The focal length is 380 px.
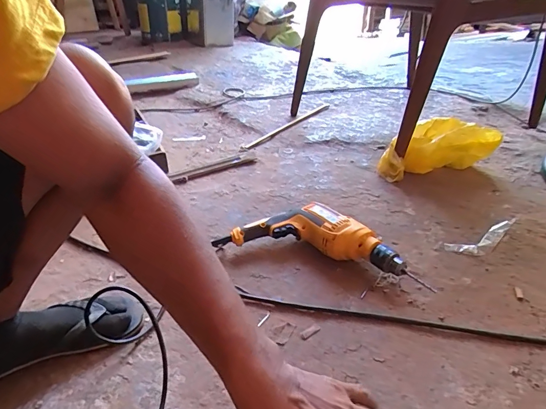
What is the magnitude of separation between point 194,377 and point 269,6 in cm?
260.7

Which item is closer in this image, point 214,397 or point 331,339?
point 214,397

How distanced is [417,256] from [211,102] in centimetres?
108.2

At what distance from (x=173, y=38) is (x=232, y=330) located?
231.2cm

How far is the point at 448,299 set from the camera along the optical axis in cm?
62.7

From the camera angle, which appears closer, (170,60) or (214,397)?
(214,397)

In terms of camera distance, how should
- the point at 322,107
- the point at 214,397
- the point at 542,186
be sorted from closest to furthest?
the point at 214,397
the point at 542,186
the point at 322,107

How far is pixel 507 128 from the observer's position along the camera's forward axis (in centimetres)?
130.4

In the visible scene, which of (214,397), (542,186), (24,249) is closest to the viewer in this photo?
(24,249)

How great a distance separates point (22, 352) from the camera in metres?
0.502

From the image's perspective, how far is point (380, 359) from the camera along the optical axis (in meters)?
0.537

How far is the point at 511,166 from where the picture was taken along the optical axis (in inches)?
40.11

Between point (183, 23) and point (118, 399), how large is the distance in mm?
2287

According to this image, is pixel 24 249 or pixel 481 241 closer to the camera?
pixel 24 249

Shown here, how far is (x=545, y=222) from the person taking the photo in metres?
0.779

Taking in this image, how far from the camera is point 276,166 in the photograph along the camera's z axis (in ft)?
3.511

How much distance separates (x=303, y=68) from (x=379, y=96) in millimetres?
370

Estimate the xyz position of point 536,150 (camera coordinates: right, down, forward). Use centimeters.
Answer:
(76.9, -15.9, 111.0)

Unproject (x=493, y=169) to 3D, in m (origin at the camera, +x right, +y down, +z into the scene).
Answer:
(0.587, -0.094, 1.013)

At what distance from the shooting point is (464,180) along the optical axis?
3.196 feet

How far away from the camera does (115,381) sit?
512 millimetres

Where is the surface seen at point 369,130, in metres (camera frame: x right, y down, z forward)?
(0.316, -0.244, 1.240)

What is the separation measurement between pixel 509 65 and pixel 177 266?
103.90 inches
